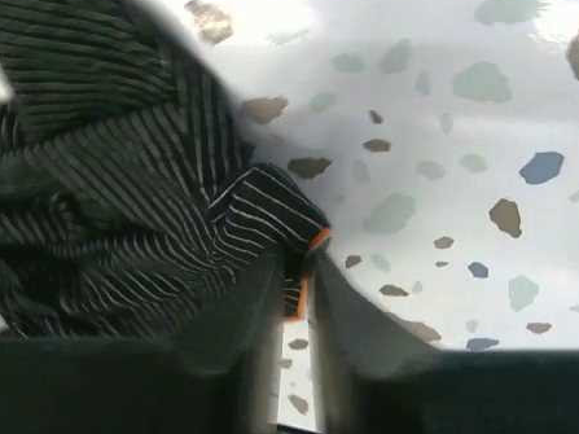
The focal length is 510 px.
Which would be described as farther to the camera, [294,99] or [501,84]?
[294,99]

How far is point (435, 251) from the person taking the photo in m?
0.222

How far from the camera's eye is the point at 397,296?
24.6cm

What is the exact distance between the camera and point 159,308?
0.276 metres

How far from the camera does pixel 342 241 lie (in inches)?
9.21

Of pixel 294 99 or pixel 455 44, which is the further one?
pixel 294 99

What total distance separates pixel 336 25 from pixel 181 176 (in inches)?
3.53

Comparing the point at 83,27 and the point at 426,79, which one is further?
the point at 83,27

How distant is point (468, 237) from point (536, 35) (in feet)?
0.284

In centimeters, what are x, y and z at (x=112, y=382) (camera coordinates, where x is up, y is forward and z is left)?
(-1.4, 4.3, 1.5)

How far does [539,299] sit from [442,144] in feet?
0.289

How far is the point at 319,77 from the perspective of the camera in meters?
0.186

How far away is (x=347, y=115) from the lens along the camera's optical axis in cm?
19.3

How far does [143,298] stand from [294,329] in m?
0.084

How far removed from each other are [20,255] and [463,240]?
0.747ft

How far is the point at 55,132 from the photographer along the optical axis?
0.746ft

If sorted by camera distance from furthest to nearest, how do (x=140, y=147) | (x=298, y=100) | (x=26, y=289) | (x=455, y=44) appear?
(x=26, y=289), (x=140, y=147), (x=298, y=100), (x=455, y=44)

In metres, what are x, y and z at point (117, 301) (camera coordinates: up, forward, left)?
(-0.045, 0.276, 0.092)

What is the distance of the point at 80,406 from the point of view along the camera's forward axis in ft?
0.124

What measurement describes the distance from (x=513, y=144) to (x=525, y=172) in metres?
0.013

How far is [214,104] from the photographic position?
0.202 metres

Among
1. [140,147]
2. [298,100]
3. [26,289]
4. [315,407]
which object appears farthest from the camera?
[315,407]

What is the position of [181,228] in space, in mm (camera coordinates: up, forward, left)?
(-5, 228, 48)
